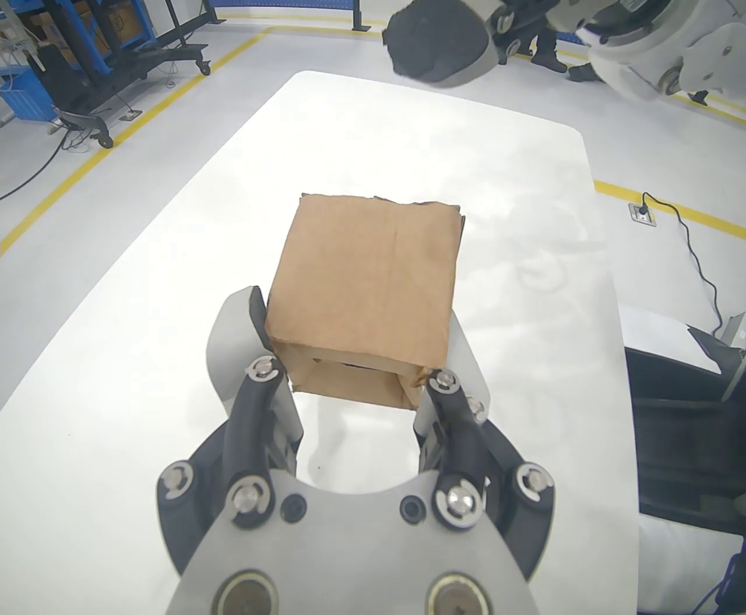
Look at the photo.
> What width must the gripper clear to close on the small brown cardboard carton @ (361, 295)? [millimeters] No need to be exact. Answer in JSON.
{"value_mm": 71}
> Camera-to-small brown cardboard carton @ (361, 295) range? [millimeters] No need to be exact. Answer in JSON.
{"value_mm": 109}
